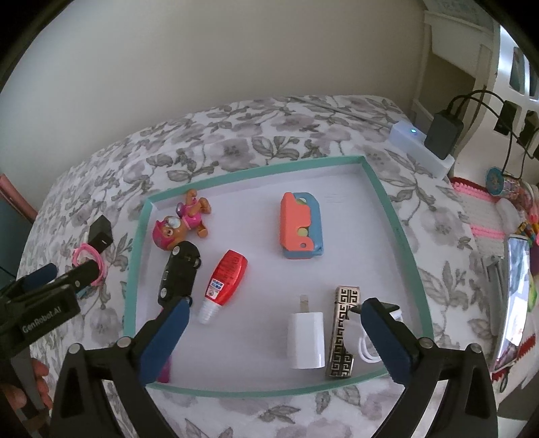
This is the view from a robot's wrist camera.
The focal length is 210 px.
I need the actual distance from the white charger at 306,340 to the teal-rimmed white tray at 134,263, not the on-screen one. 20.3 centimeters
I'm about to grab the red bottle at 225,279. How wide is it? 2.5 centimeters
